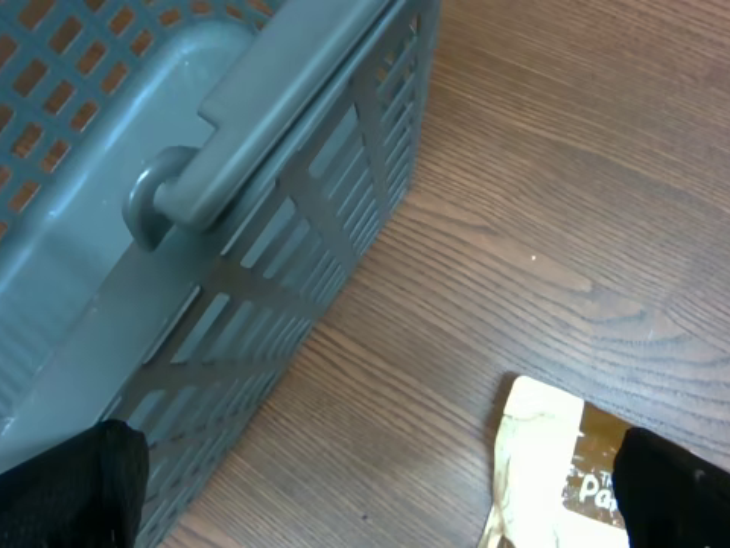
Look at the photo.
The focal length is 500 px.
depth of the spot at 680,458: 8cm.
the spot at 636,224 observed depth: 35cm.
the spot at 511,497 camera distance: 29cm.
the spot at 53,178 depth: 38cm.
